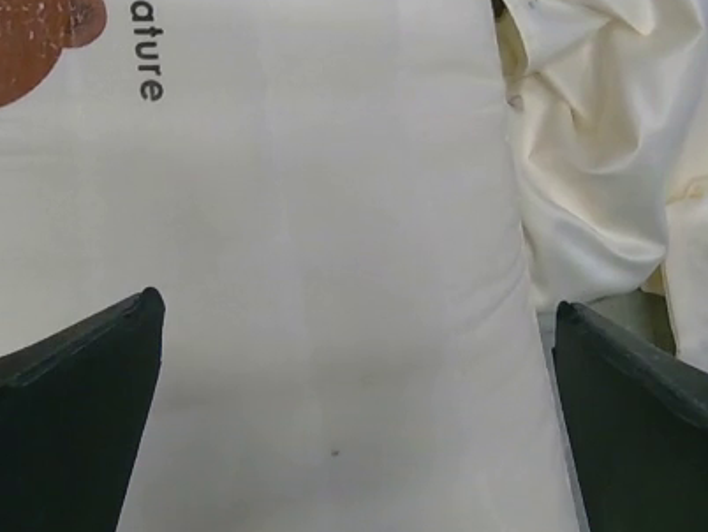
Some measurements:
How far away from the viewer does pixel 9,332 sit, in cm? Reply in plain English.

The range from the camera to pixel 9,332 is 21 centimeters.

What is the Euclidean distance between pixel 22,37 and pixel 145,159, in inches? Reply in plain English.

The direct distance between pixel 22,37 and pixel 145,159 works out to 2 inches.

